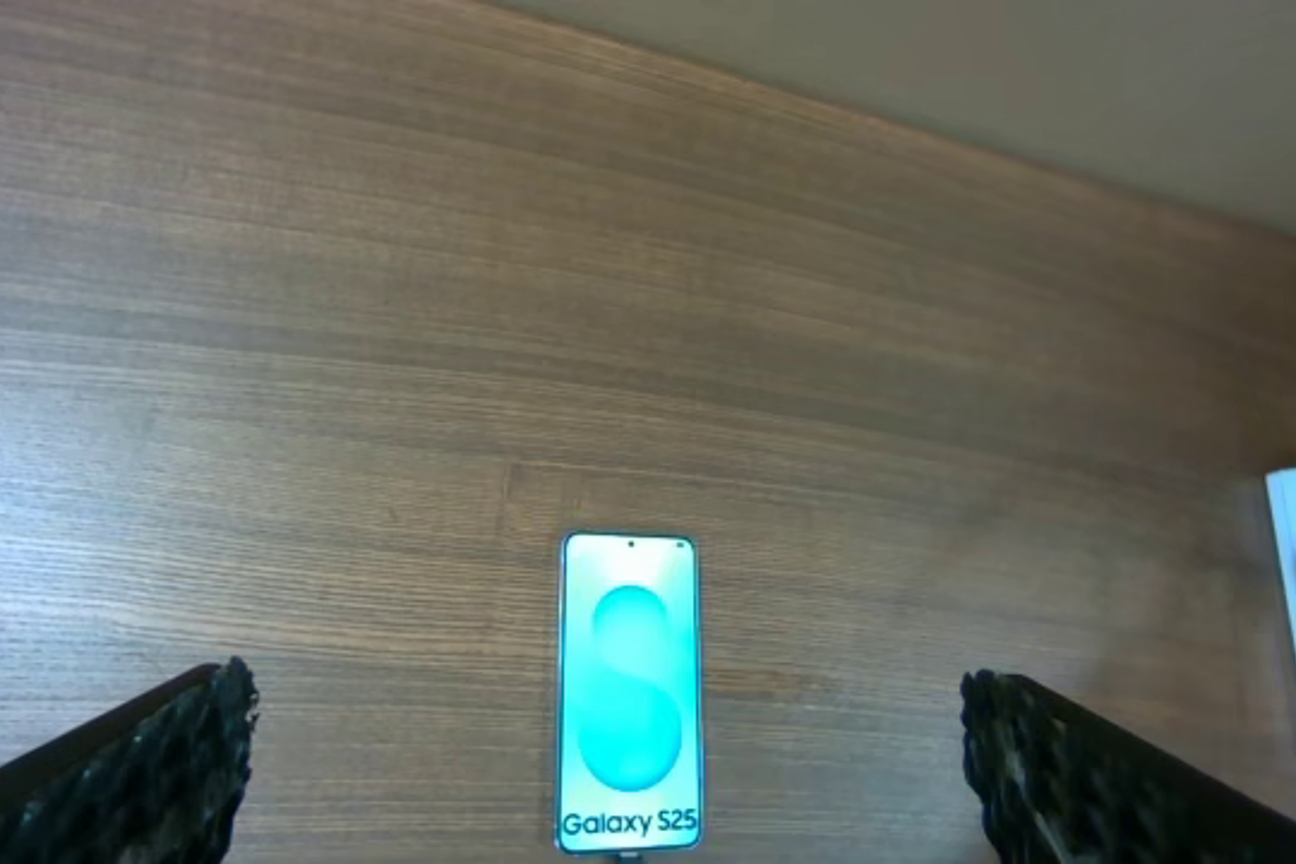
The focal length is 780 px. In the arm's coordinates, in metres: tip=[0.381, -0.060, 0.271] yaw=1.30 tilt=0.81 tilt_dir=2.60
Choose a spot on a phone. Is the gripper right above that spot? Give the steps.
Phone: pixel (632, 687)
Spot straight below the gripper: (447, 692)
Offset right in the picture ≈ 0.086 m
Offset up in the picture ≈ 0.003 m
Picture right, in the arm's axes = (cos(yaw), sin(yaw)) = (cos(1.30), sin(1.30)) = (0.267, 0.964)
Picture up, in the arm's axes = (-sin(yaw), cos(yaw)) = (-0.964, 0.267)
Move = offset right × picture right + offset up × picture up = 0.086 × (0.267, 0.964) + 0.003 × (-0.964, 0.267) = (0.020, 0.084) m
New position = tip + move = (0.381, -0.060) + (0.020, 0.084) = (0.401, 0.024) m
Distance to move = √(0.020² + 0.084²) = 0.086 m
Lined up (within 0.02 m)? 0.086 ≥ 0.02, so no
